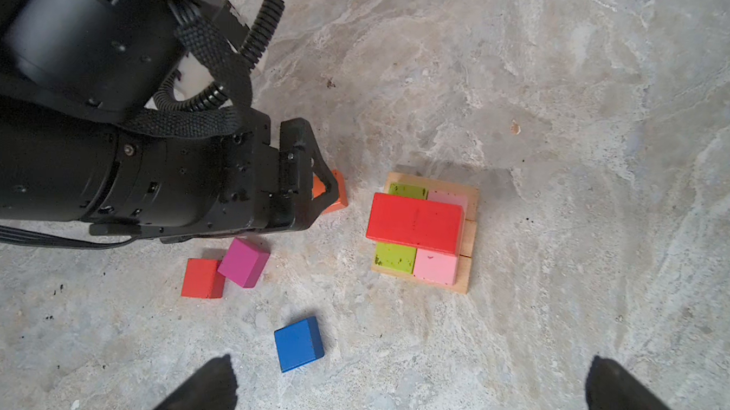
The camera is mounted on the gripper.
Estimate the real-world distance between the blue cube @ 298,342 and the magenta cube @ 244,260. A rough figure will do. roughly 8 centimeters
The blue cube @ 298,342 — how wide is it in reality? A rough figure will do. roughly 3 centimeters
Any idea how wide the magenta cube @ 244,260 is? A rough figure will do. roughly 3 centimeters
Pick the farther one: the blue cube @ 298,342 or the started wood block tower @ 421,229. the blue cube
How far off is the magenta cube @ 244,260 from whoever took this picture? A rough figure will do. roughly 31 centimeters
